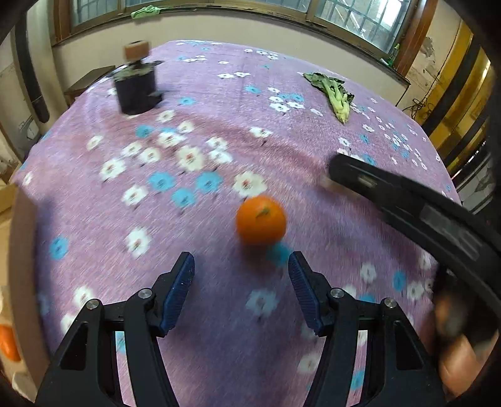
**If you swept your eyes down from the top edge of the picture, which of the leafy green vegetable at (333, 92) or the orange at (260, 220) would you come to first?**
the leafy green vegetable

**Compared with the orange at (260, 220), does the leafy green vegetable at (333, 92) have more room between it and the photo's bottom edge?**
yes

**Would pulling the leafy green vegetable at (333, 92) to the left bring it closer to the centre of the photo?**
yes

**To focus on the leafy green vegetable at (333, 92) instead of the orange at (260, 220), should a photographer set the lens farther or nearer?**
farther

